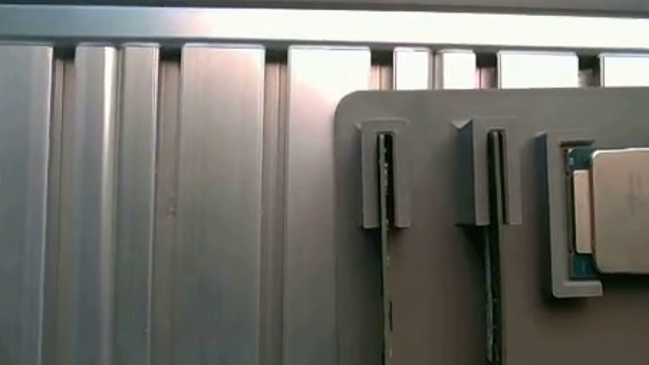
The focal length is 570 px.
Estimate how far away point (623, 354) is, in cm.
20.5
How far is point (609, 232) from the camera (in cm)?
19.2
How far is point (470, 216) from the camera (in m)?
0.19
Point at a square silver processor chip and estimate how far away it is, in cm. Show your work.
Pixel: (645, 187)
Opposite edges: (644, 148), (648, 273)
Span in the image = √((648 - 644)² + (273 - 148)²) = 125 px
True span ≈ 4.3 cm
Distance from the camera = focal length × true span / span in the image = 570 × 4.3 / 125 = 19.6 cm
